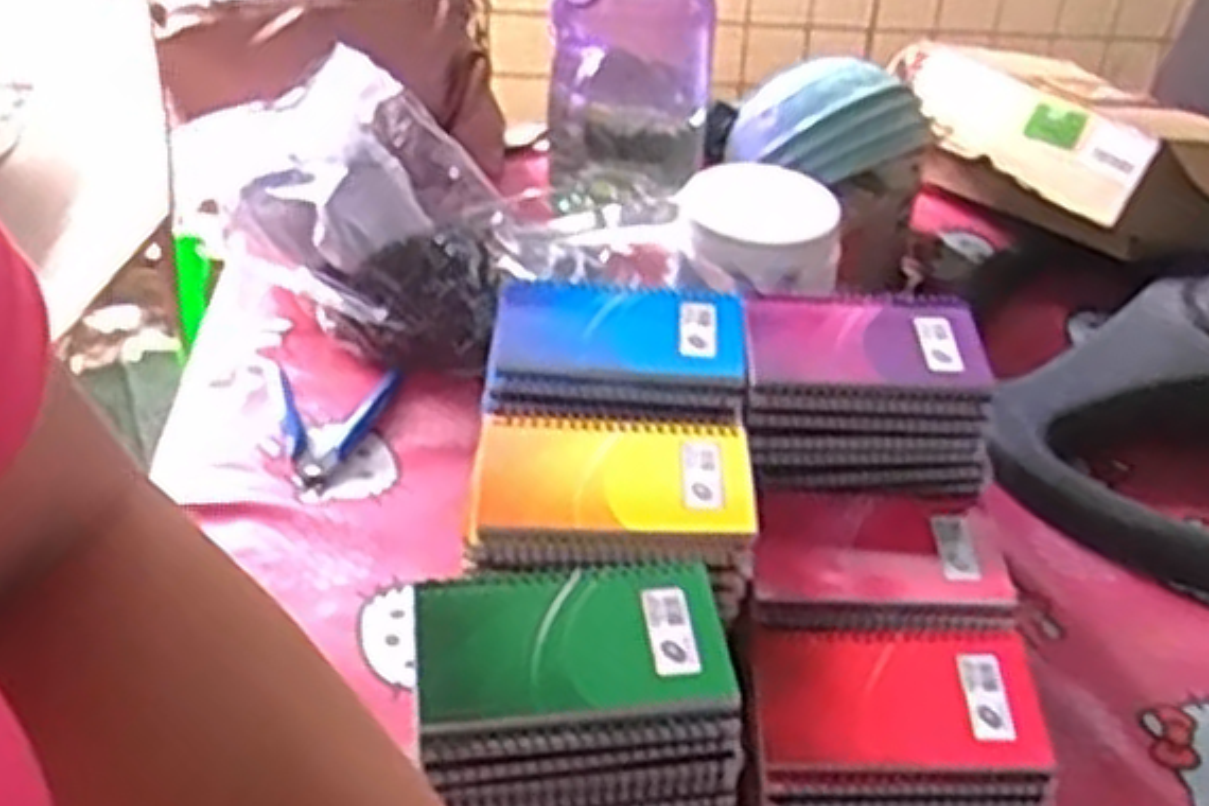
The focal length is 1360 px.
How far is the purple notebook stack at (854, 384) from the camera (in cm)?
76.9
